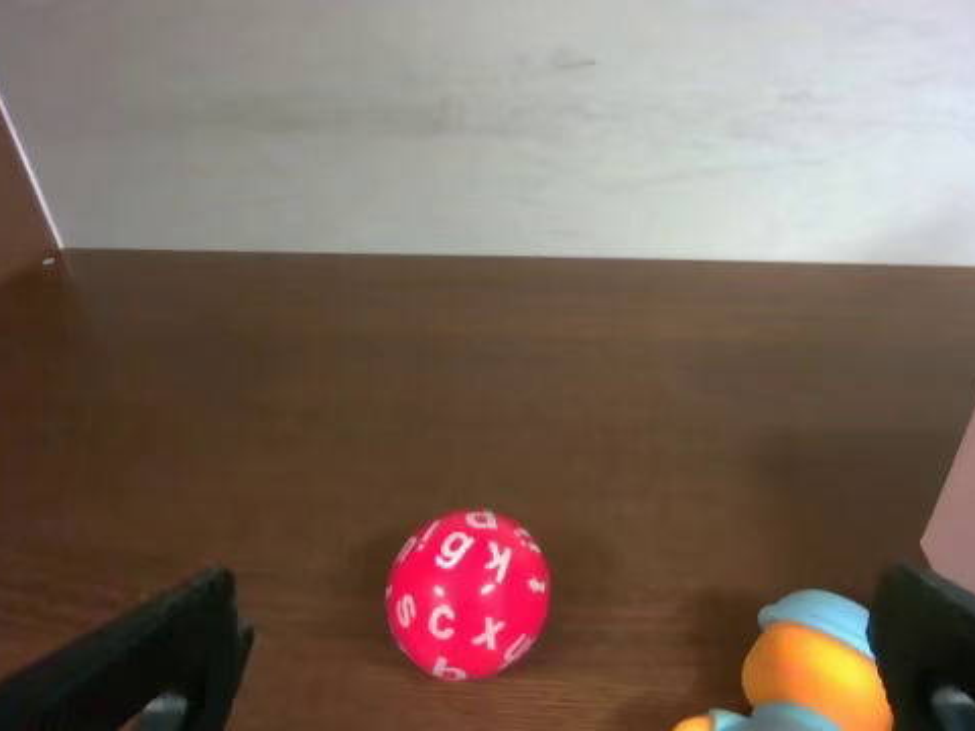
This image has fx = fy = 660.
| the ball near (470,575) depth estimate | 23.9 cm |
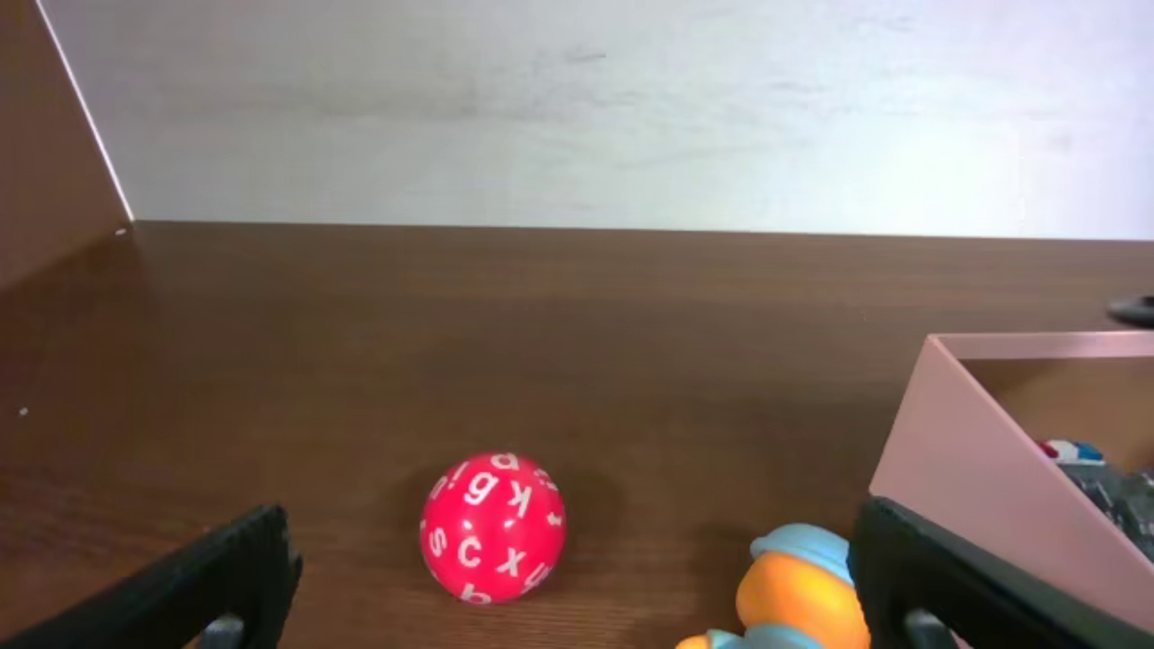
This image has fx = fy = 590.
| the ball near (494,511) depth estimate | 23.9 cm |
